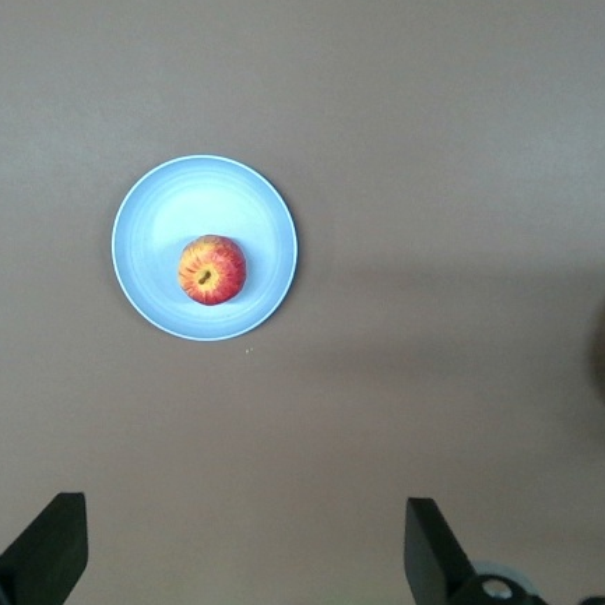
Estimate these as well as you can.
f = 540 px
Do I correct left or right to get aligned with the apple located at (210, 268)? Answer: Left.
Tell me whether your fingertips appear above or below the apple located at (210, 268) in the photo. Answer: Below.
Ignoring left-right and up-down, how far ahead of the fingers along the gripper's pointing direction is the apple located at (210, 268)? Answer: 39.2 cm.
